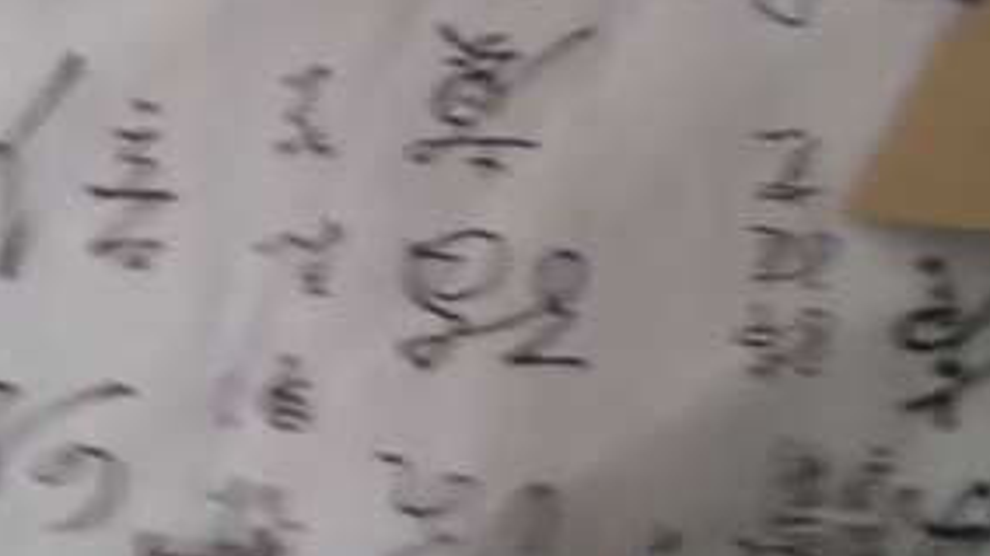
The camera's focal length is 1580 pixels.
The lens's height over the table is 14 inches.
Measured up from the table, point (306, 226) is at 0 inches.
